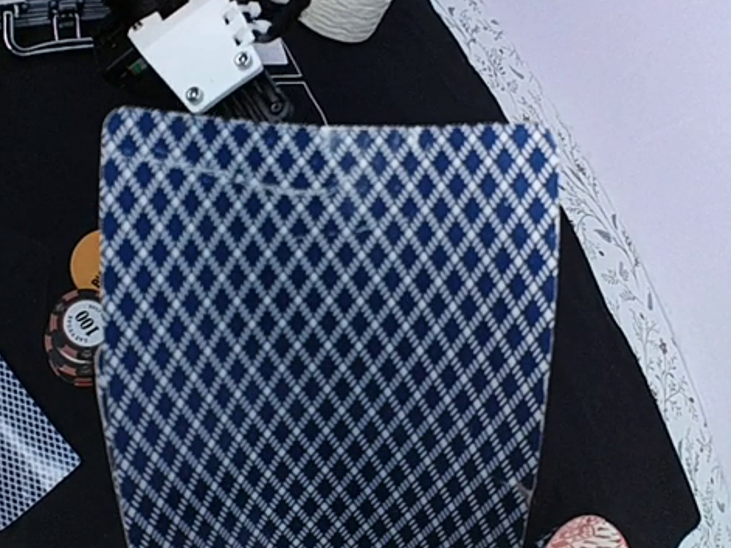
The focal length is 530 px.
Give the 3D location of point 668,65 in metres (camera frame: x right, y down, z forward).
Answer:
(0.358, -0.242, 0.519)

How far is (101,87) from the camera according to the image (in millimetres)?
335

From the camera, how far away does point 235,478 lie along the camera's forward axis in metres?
0.060

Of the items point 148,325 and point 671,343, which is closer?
point 148,325

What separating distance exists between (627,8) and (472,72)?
219 mm

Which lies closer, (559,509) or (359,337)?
(359,337)

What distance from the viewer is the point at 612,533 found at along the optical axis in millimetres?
324

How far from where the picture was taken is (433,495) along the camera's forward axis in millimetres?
66

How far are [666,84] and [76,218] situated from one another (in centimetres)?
61.2

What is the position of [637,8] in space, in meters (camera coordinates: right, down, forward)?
(0.333, -0.319, 0.529)

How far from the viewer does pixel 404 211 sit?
0.208ft

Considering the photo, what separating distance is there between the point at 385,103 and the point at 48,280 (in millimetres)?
333

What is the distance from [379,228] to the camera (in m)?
0.063

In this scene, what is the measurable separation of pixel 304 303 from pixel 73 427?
24.3cm

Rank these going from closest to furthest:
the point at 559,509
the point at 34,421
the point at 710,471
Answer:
the point at 34,421, the point at 559,509, the point at 710,471

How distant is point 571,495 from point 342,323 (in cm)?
40.7

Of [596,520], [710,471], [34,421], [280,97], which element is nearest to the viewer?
[280,97]

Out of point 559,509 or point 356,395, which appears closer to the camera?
point 356,395

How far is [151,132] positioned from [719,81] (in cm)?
62.5

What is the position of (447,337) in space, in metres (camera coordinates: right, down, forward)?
(0.010, 0.008, 0.065)

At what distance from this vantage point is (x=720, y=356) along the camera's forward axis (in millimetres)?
529

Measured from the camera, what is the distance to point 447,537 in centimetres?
6.7

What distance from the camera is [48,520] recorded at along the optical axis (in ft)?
0.699
